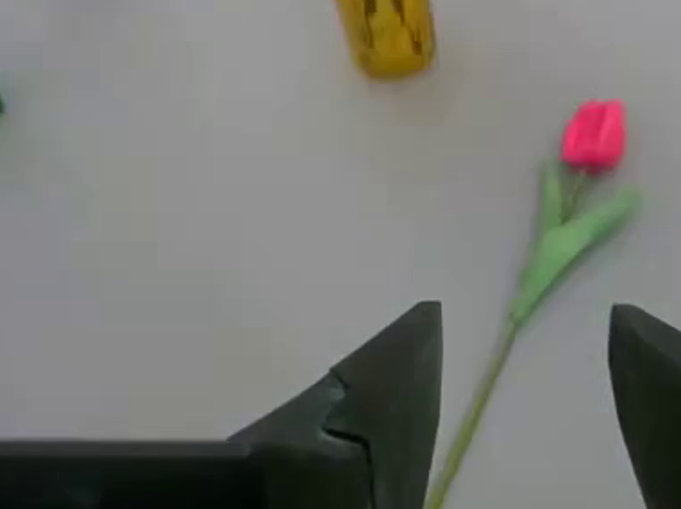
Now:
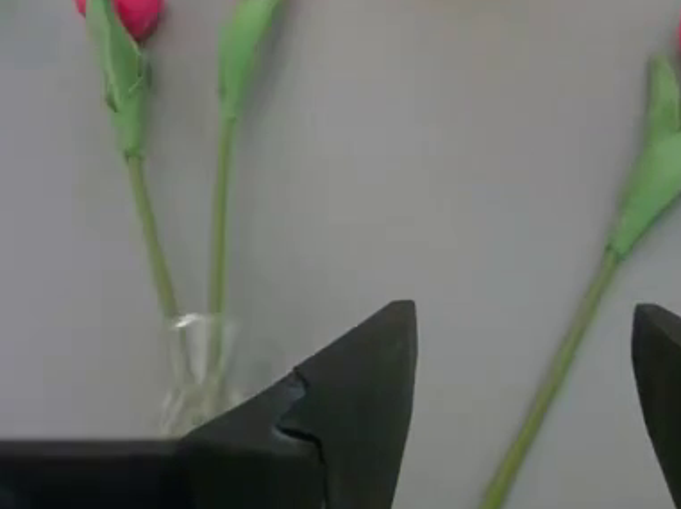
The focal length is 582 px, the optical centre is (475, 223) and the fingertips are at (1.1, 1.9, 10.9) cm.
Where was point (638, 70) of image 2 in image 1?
[531, 174]
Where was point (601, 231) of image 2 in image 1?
[504, 302]
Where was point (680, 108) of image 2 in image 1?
[562, 205]
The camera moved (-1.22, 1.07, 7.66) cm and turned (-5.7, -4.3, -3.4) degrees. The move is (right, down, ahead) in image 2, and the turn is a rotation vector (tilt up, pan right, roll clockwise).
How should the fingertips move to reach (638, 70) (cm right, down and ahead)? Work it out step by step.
Match in image 1: (531, 174)
Lens distortion: small
Corrected for the turn = (531, 174) rotated by (5.7, 4.3, 3.4) degrees = (581, 119)
Disparity in x = 581 - 638 = -57 px
Pixels from centre = 581 - 475 = 106 px
Depth = (focal length * move right - pixels from centre * move ahead) / disparity = (582 * (-1.22) - 106 * 7.66) / (-57) = (-710.04 - 811.96) / (-57) = -1522 / (-57) = 26.7 cm
Right of the camera = (x - centre x) * depth / focal length = (638 - 475) * 26.7 / 582 = 7.5 cm
Down from the camera = (y - centre y) * depth / focal length = (70 - 223) * 26.7 / 582 = -7.0 cm
Offset = (right, down, depth) - fingertips = (7.5, -7.0, 26.7) - (1.1, 1.9, 10.9) = (6.4, -8.9, 15.8) cm
Between the fingers? no
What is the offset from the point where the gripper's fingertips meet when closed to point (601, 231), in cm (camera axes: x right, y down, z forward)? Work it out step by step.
Match in image 1: (504, 302)
Lens distortion: small
Corrected for the turn = (504, 302) rotated by (5.7, 4.3, 3.4) degrees = (545, 247)
Disparity in x = 545 - 601 = -56 px
Pixels from centre = 545 - 475 = 70 px
Depth = (focal length * move right - pixels from centre * move ahead) / disparity = (582 * (-1.22) - 70 * 7.66) / (-56) = (-710.04 - 536.2) / (-56) = -1246.24 / (-56) = 22.3 cm
Right of the camera = (x - centre x) * depth / focal length = (601 - 475) * 22.3 / 582 = 4.8 cm
Down from the camera = (y - centre y) * depth / focal length = (231 - 223) * 22.3 / 582 = 0.3 cm
Offset = (right, down, depth) - fingertips = (4.8, 0.3, 22.3) - (1.1, 1.9, 10.9) = (3.7, -1.6, 11.4) cm
Between the fingers? no
